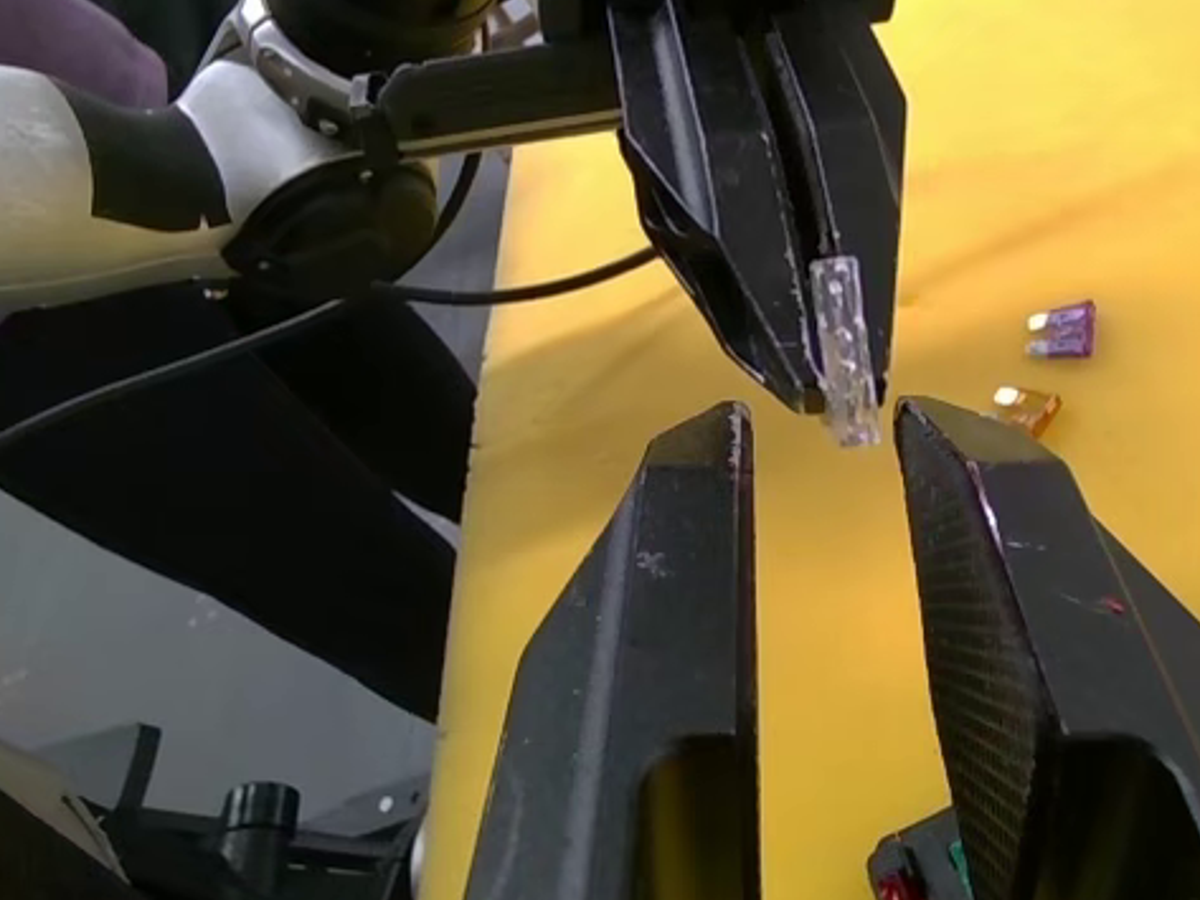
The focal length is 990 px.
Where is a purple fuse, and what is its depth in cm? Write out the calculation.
Pixel: (1061, 328)
Opposite edges: (1028, 329), (1094, 329)
Size in the image = 1094 - 1028 = 66 px
Physical size ≈ 1.8 cm
Distance from the camera = focal length × physical size / size in the image = 990 × 1.8 / 66 = 27.0 cm
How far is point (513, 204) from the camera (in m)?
0.46
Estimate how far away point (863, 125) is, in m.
0.13
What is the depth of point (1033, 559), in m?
0.07
